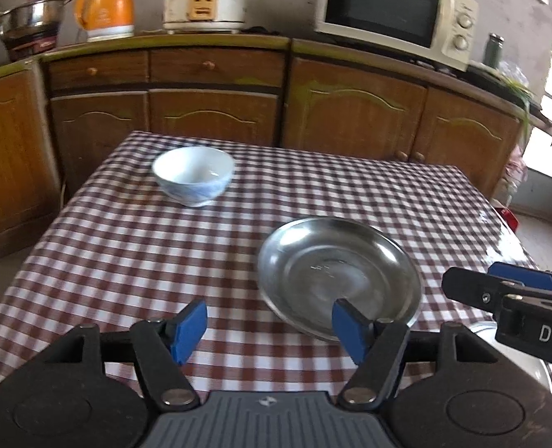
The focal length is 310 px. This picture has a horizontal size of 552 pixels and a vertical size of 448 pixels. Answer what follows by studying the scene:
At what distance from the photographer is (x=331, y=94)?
75.4 cm

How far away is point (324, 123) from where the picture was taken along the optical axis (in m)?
0.802

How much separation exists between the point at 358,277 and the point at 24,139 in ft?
3.480

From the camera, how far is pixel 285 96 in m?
0.785

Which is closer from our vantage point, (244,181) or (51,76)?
(244,181)

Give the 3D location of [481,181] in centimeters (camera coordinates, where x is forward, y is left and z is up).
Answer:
(86.1, -68.8, 15.0)

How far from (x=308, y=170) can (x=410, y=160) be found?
41.1cm

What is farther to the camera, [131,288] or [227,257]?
[227,257]

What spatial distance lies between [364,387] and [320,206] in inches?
18.77

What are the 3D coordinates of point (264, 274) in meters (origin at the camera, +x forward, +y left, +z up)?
(0.353, 0.013, -0.058)

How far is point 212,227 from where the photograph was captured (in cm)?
44.9

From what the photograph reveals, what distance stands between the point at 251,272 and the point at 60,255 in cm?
26.9

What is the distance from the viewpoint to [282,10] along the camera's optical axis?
3.289ft

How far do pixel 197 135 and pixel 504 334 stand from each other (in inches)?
34.20

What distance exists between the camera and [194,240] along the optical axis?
0.423 meters

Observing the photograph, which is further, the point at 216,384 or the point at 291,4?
the point at 291,4

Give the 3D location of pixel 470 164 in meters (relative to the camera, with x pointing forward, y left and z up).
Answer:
(0.833, -0.625, 0.195)

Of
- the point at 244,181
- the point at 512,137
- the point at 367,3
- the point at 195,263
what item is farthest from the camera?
the point at 512,137

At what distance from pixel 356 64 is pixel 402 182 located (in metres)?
0.334

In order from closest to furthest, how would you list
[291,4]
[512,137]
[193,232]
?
[193,232]
[512,137]
[291,4]

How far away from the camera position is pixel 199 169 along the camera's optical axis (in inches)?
20.25

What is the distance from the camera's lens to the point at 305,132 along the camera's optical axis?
822mm

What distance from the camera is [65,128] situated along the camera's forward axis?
811 mm
